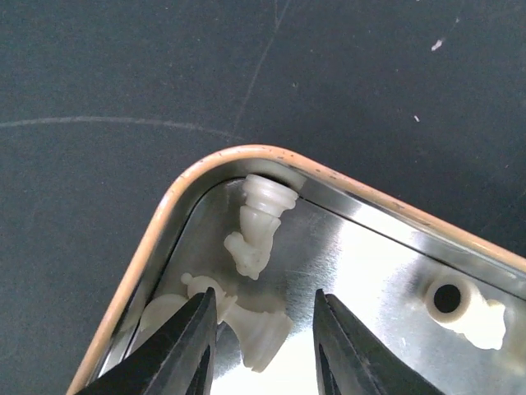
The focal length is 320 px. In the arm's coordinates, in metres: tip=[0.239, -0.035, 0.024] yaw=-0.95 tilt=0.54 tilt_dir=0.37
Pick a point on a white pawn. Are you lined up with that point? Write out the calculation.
White pawn: pixel (261, 332)
Going straight down, the gripper lands at: (264, 307)
Gap right in the picture ≈ -0.001 m
Gap up in the picture ≈ -0.008 m
Picture right, in the arm's axes = (cos(yaw), sin(yaw)) = (cos(-0.95), sin(-0.95)) = (0.582, -0.813)
Picture up, in the arm's axes = (-sin(yaw), cos(yaw)) = (0.813, 0.582)
Move = gap right × picture right + gap up × picture up = -0.001 × (0.582, -0.813) + (-0.008) × (0.813, 0.582) = (-0.007, -0.004) m
Target = tip + move = (0.239, -0.035) + (-0.007, -0.004) = (0.232, -0.039) m
Length of the move = √((-0.007)² + (-0.004)²) = 0.008 m
Lined up (within 0.02 m)? 0.008 < 0.02, so yes
